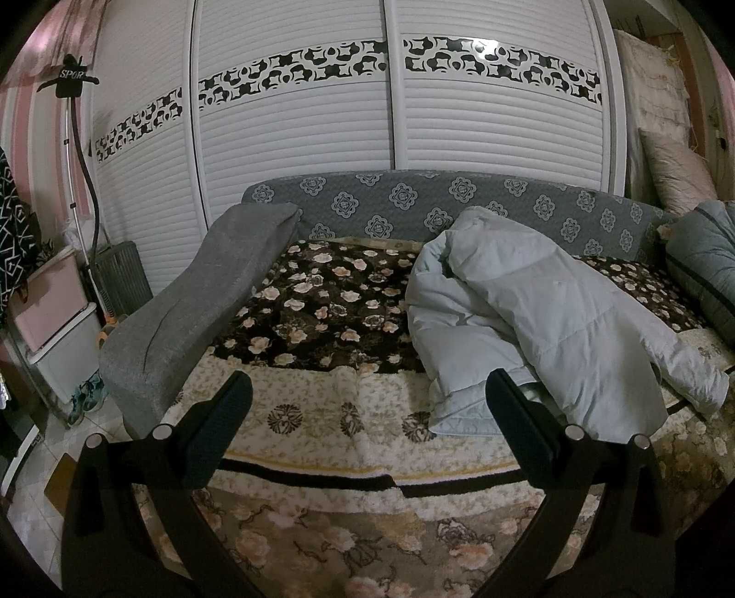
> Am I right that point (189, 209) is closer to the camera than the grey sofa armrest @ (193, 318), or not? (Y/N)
N
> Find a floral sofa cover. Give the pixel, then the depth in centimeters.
(322, 299), 60.3 cm
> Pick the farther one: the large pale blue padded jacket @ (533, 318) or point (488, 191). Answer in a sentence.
When the large pale blue padded jacket @ (533, 318) and point (488, 191) are compared by camera distance, the farther is point (488, 191).
